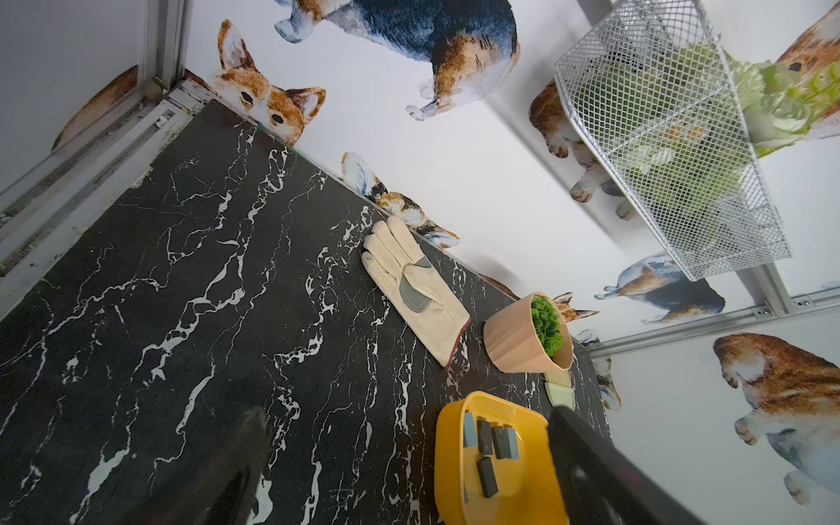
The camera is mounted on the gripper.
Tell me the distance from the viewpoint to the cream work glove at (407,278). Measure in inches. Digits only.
19.9
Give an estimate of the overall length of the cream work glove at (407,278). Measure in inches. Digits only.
9.6
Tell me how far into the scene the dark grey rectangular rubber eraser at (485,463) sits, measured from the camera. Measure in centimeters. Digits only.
45.4
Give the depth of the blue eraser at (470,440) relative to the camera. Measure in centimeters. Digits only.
45.7
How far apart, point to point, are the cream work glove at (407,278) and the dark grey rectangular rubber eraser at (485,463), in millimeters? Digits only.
298
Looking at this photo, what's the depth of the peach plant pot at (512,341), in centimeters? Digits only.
52.2
